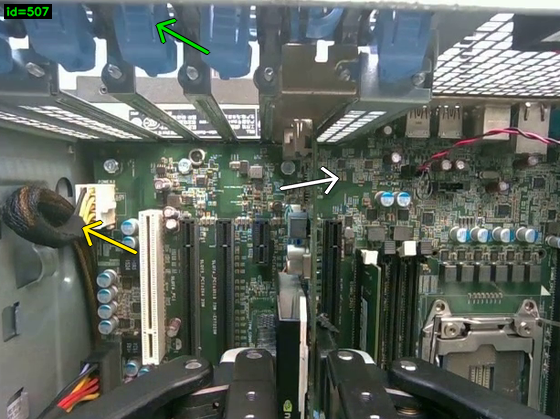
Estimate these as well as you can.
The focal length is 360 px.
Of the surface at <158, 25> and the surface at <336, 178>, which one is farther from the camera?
the surface at <336, 178>
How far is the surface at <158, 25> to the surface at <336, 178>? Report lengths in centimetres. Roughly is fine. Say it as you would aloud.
fourteen centimetres
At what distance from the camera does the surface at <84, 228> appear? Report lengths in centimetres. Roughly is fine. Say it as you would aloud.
sixteen centimetres
